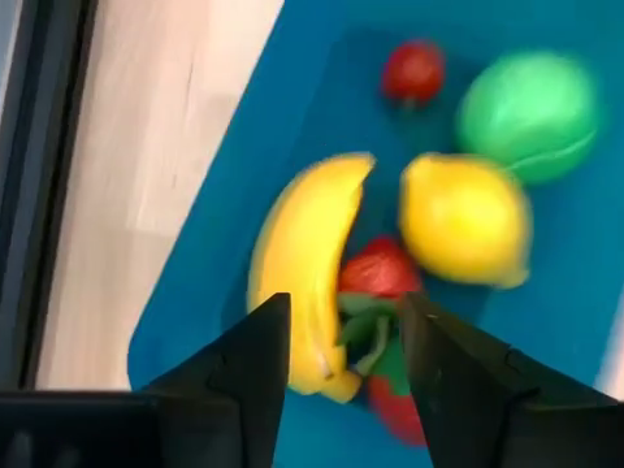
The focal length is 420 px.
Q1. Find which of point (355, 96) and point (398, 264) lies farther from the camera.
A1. Point (355, 96).

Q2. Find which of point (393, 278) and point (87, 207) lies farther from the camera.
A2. Point (87, 207).

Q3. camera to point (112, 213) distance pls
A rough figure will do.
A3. 18 cm.

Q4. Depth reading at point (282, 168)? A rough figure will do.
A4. 18 cm.

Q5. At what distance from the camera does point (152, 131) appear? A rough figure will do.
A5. 19 cm.

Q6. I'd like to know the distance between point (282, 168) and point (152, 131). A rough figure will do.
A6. 6 cm.

